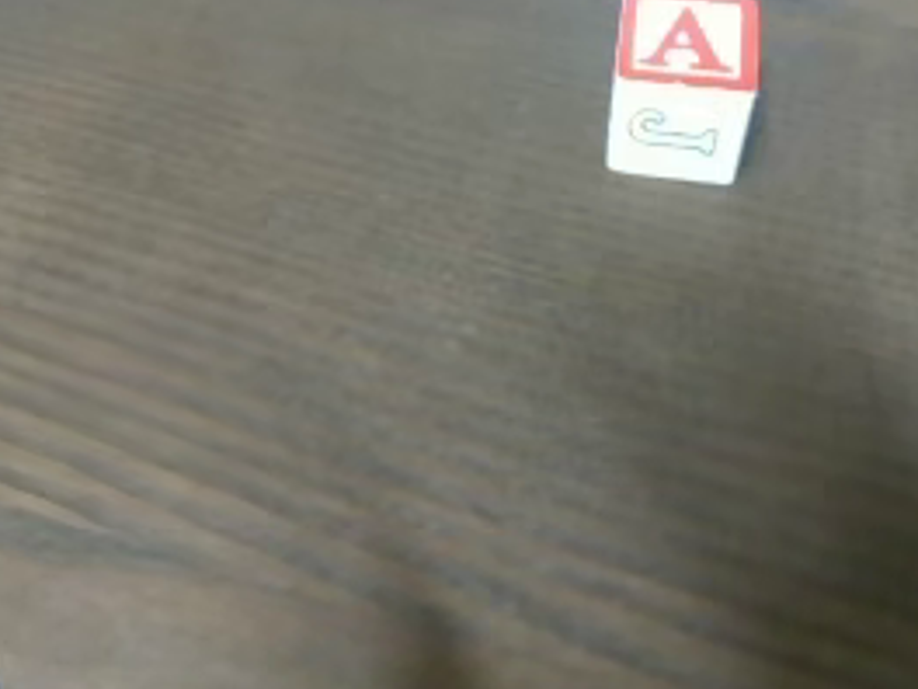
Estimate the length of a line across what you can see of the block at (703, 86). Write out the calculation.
True size ≈ 2.9 cm
Edges: (616, 78), (754, 92)
Size in pixels = √((754 - 616)² + (92 - 78)²) = 139 px
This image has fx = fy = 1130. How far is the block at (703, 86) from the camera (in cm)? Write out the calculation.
Distance from the camera = focal length · true size / size in pixels = 1130 · 2.9 / 139 = 23.6 cm
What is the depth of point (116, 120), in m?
0.27
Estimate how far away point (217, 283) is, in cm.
24.5
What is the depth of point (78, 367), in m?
0.23
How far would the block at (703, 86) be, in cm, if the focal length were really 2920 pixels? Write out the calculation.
Distance from the camera = focal length · true size / size in pixels = 2920 · 2.9 / 139 = 60.9 cm
